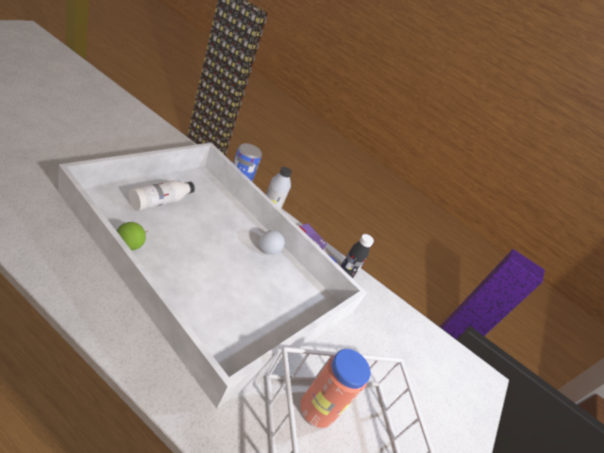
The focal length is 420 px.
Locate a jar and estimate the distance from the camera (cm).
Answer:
[335,388], 66.6 cm

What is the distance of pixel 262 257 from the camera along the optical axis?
1010 millimetres

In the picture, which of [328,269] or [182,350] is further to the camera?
[328,269]

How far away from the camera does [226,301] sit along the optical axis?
34.30 inches

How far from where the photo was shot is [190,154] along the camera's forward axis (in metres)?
1.127

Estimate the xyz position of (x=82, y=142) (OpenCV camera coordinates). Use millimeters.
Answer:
(-572, -220, 1090)

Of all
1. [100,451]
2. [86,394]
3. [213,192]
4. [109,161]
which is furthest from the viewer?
[86,394]

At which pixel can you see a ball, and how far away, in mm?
(272, 242), 987 mm

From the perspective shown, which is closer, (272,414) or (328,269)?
(272,414)

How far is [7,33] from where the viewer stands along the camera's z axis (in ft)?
4.452

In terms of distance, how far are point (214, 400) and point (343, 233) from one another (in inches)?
81.10

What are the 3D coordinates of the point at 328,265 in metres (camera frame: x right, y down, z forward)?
(0.063, 0.092, 0.981)

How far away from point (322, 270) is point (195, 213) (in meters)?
0.343

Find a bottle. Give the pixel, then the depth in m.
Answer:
(159, 193), 0.974 m

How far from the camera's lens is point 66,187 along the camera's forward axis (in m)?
0.893

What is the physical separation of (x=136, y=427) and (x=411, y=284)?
170.9 cm

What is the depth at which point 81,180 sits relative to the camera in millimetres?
941

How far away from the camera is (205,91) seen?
251.8 cm

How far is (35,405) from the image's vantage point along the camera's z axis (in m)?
1.361

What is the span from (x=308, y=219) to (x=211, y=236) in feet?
5.560
